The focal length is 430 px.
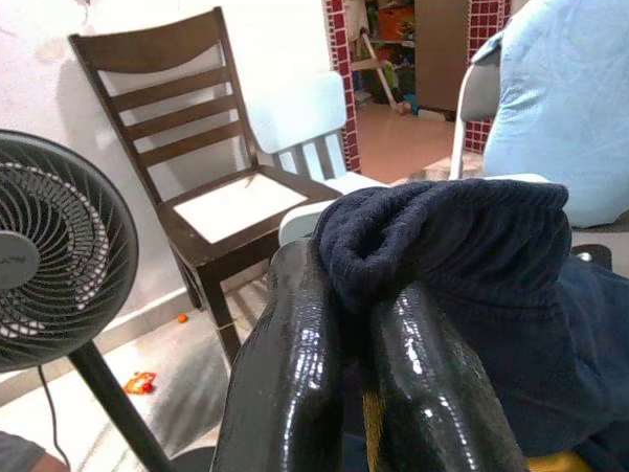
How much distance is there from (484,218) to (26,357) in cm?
54.1

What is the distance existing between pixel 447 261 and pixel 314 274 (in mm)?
42

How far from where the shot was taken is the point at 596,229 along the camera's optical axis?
0.814 metres

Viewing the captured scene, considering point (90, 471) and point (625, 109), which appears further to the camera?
point (90, 471)

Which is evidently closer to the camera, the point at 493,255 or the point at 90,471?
the point at 493,255

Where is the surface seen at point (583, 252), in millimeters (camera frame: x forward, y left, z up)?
(432, -275, -17)

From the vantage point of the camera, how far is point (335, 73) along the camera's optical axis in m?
1.359

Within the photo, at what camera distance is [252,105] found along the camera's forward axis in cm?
125.8

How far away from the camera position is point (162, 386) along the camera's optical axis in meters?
1.154

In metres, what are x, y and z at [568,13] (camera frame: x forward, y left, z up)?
(0.797, -0.477, 0.418)

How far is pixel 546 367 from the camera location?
0.429 ft

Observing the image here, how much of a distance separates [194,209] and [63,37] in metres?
0.498

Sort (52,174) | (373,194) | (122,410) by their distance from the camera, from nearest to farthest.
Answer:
(373,194), (52,174), (122,410)

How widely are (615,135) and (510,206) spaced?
0.856 meters

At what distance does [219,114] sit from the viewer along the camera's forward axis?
1.228 metres

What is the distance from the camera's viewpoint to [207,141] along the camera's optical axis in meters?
1.201

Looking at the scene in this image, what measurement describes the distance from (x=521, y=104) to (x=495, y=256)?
86.7 centimetres

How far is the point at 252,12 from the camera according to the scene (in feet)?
3.983

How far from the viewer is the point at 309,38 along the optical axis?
1.334 metres

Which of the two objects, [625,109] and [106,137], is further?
[106,137]

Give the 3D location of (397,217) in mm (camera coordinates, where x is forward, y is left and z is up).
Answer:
(80, -16, 3)

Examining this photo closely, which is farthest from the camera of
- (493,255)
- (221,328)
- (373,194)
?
(221,328)

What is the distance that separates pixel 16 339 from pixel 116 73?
0.809 meters
